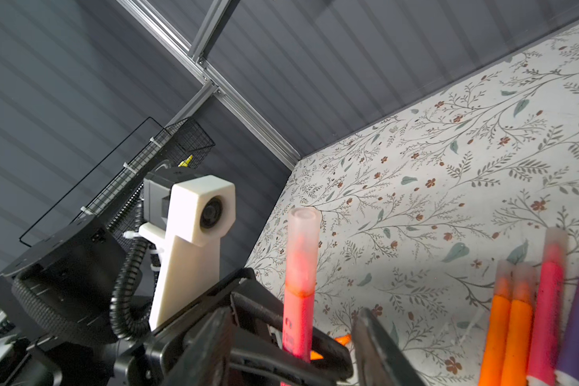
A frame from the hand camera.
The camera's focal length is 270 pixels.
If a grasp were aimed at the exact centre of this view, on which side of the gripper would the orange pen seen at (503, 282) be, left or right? right
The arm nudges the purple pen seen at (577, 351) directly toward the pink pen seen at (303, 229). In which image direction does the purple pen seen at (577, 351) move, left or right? left
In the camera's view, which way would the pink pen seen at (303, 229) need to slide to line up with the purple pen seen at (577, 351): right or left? right
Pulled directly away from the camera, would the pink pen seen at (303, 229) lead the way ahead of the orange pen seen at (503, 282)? no
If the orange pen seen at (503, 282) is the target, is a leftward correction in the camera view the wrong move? yes
